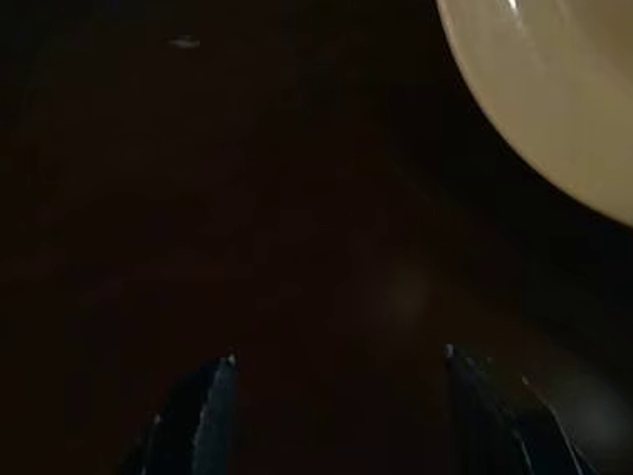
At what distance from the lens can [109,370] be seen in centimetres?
19.9

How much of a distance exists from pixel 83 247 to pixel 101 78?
0.353 ft

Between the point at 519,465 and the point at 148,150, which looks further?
the point at 148,150

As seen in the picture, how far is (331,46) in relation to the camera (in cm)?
33.9

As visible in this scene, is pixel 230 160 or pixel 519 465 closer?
pixel 519 465

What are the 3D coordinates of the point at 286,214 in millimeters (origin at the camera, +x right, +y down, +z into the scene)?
(-11, -8, 253)

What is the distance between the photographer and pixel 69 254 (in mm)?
232

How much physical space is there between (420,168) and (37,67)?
7.05 inches

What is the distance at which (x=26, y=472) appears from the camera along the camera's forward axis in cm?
17.4

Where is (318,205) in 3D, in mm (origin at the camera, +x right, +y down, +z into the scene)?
(0, -12, 257)

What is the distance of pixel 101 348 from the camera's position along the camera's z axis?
0.672 feet

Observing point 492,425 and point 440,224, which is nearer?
point 492,425

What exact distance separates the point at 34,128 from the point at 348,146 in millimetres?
129

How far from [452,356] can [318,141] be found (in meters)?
0.188

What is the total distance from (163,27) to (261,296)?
181mm

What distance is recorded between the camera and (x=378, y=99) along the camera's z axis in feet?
1.013

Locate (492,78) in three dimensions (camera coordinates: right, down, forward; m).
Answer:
(0.060, -0.054, 0.242)

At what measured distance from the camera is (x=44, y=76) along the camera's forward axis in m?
0.309

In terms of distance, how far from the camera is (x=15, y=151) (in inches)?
10.61

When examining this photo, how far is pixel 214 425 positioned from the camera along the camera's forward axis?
0.088 metres

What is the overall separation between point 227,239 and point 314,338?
0.171 ft
